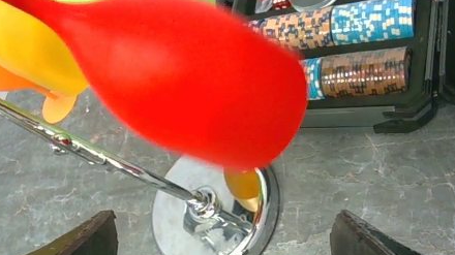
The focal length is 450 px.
Is the gripper currently to the right of the rack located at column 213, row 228, so that it must move left?
(A) No
(B) Yes
(B) Yes
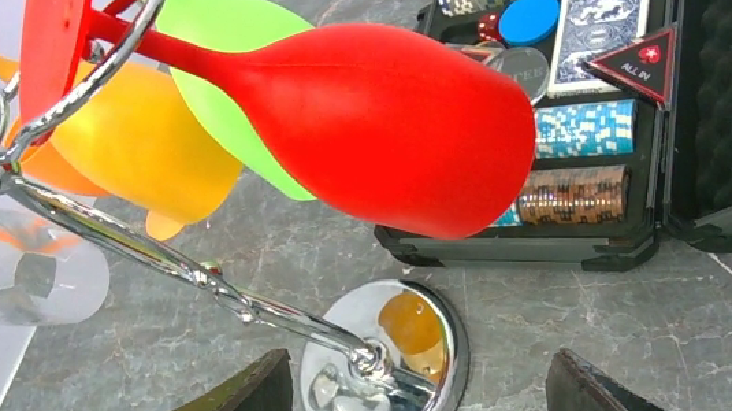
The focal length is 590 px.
Is the gripper currently to the right of the rack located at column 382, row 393, so that it must move left?
(A) No
(B) Yes
(B) Yes
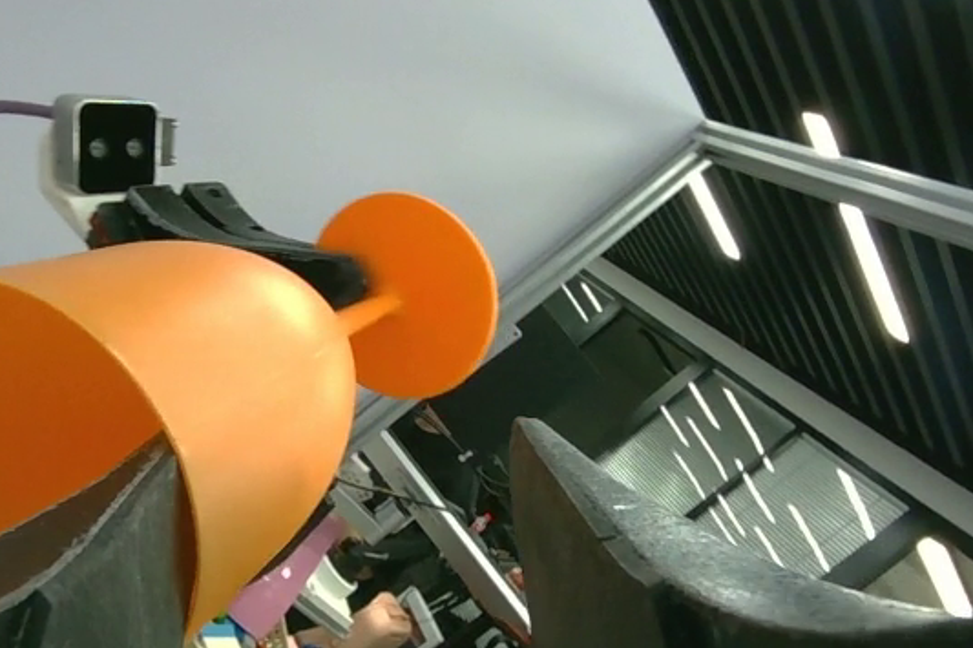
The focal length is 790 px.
Is the gripper currently to the right of the orange foot disc, so that it must move left?
(A) Yes
(B) No
(B) No
